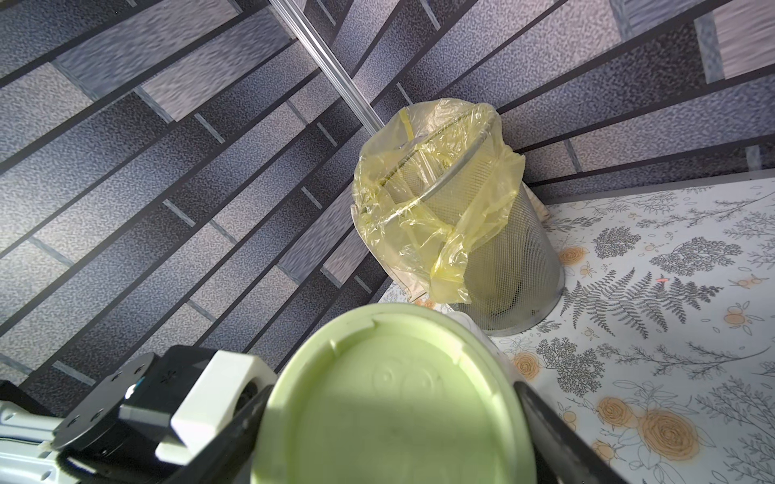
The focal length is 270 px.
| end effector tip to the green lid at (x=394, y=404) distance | 1 centimeter. |
